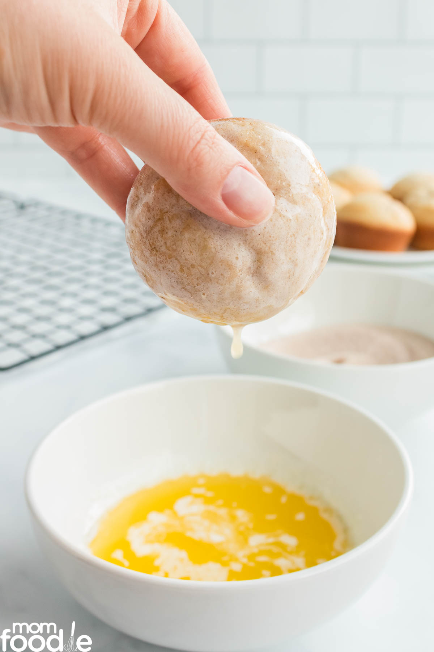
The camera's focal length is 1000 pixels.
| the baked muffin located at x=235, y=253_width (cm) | 6.7 |
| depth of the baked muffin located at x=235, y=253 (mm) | 317 |
